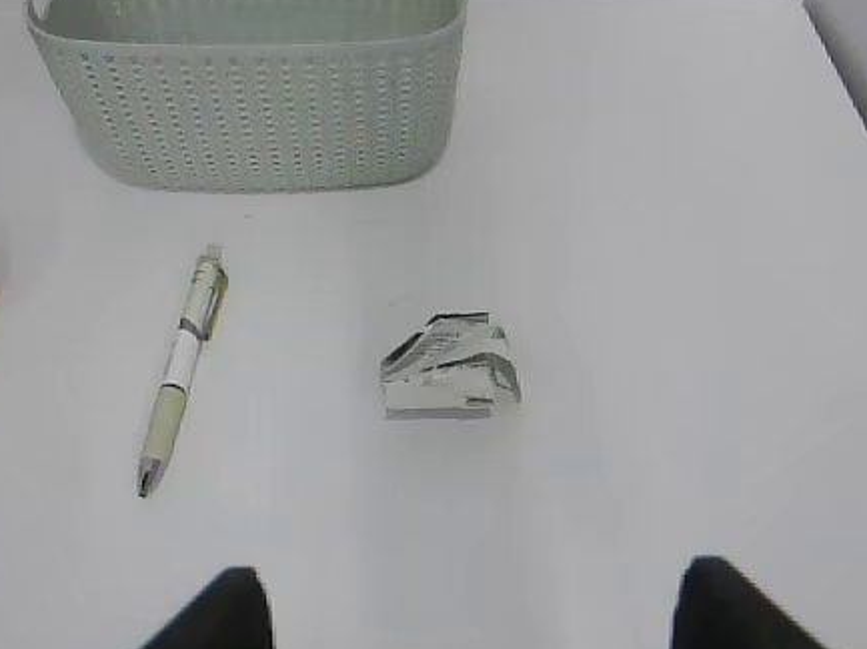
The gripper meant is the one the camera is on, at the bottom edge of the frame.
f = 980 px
For the fingertips to be even with the paper at (449, 369), the arm must advance 30.3 cm.
